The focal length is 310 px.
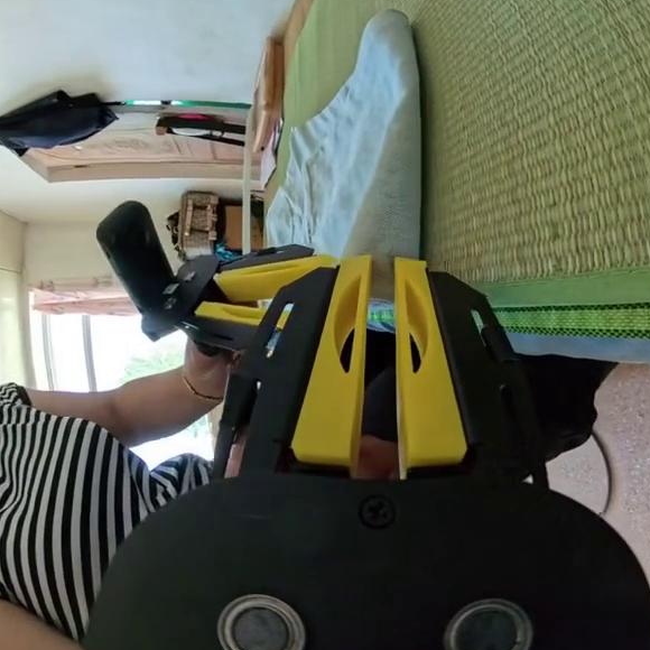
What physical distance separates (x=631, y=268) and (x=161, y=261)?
10.73 inches

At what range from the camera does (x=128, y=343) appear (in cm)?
274.7

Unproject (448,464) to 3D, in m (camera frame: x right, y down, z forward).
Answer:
(0.025, 0.031, 0.062)

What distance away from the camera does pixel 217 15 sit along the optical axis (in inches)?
24.53

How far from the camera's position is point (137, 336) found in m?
2.759

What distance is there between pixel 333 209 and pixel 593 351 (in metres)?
0.290

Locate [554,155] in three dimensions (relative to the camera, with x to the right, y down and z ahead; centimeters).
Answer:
(8.9, -6.5, 8.9)

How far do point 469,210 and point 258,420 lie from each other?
141mm

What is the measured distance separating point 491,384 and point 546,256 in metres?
0.071

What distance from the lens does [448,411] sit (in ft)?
0.224

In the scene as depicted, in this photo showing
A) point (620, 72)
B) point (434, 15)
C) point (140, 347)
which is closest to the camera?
point (620, 72)

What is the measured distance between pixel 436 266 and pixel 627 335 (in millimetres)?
116

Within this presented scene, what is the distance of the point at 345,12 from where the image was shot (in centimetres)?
29.3

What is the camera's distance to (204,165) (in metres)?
1.846

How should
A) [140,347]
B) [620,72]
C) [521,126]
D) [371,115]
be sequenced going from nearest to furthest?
[620,72] < [521,126] < [371,115] < [140,347]

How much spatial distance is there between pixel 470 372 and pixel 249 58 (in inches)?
49.35

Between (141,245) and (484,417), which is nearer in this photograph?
(484,417)

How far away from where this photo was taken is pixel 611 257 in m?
0.075

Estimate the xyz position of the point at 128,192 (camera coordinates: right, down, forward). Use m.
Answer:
(-1.502, -0.897, 1.971)

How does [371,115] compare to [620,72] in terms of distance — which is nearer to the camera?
[620,72]

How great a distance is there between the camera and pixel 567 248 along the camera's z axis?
0.301 feet

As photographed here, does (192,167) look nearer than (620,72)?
No

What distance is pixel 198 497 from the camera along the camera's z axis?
0.182 ft
